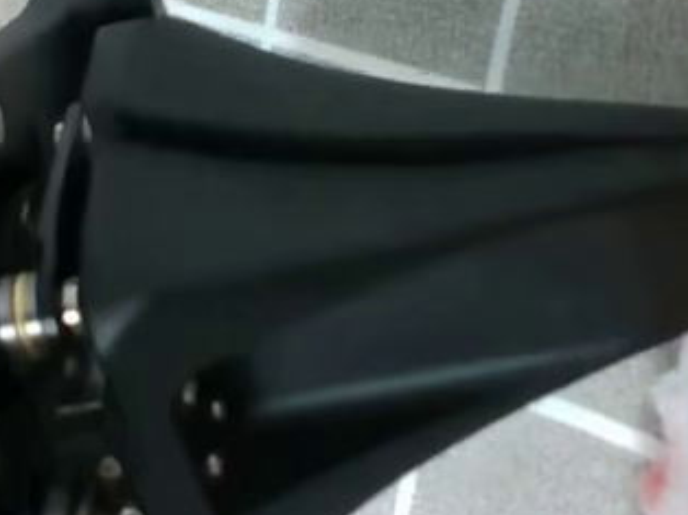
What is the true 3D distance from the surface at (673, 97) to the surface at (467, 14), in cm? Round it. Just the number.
4
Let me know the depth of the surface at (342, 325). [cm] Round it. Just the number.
12
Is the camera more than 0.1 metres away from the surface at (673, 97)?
Yes.
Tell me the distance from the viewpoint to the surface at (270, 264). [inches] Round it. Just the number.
5
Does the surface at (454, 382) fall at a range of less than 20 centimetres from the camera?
Yes.
